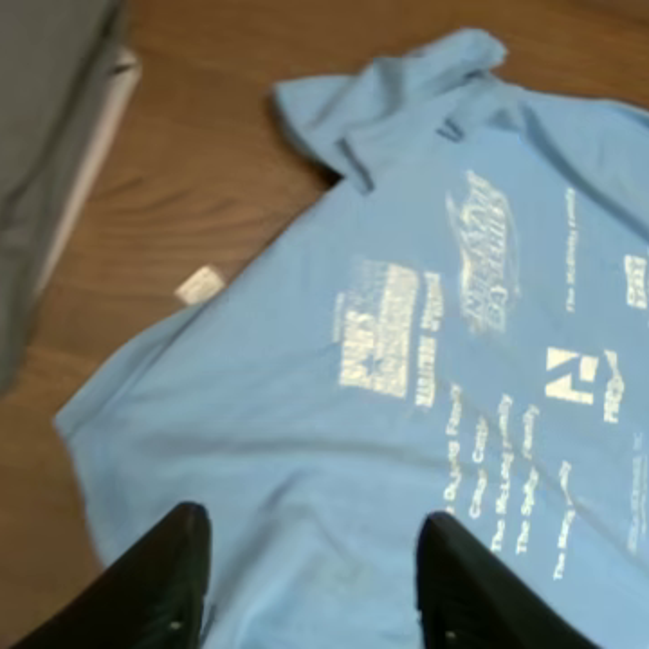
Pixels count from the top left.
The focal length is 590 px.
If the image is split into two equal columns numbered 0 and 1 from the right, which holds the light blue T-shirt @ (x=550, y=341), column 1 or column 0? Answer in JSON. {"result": "column 0"}
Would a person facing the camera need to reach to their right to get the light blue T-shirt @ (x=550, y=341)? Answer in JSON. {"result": "no"}
